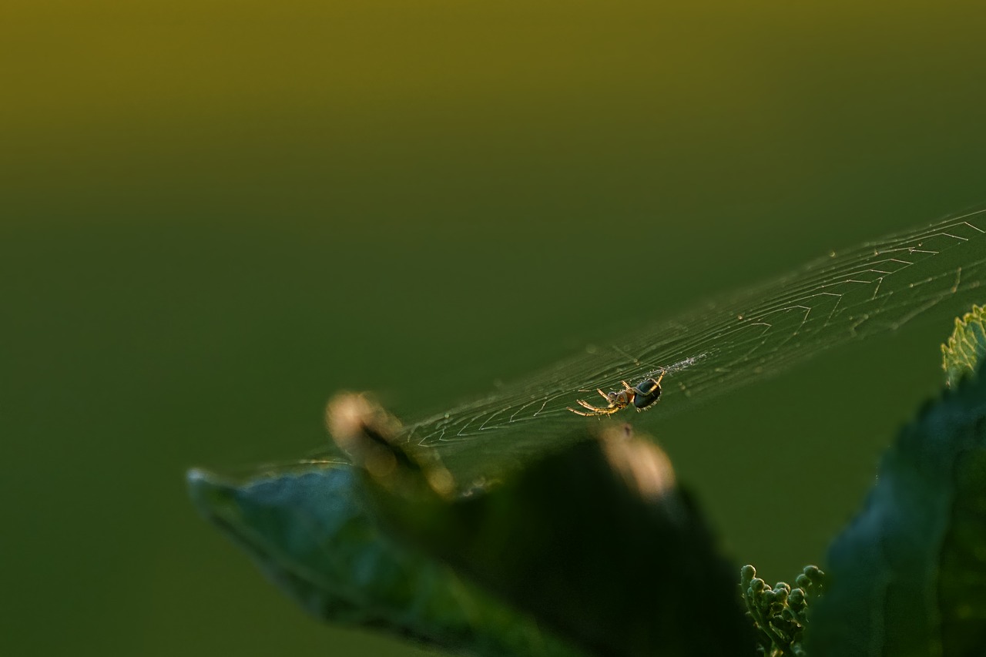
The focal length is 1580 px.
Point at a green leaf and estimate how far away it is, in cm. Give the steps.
Pixel: (360, 564)
Endpoints: (189, 475), (576, 656)
Size in the image = √((576 - 189)² + (656 - 475)²) = 427 px
True size ≈ 4.2 cm
Distance from the camera = focal length · true size / size in the image = 1580 · 4.2 / 427 = 15.5 cm
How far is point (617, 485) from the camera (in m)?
0.152
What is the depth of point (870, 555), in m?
0.158
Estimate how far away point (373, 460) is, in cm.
14.1
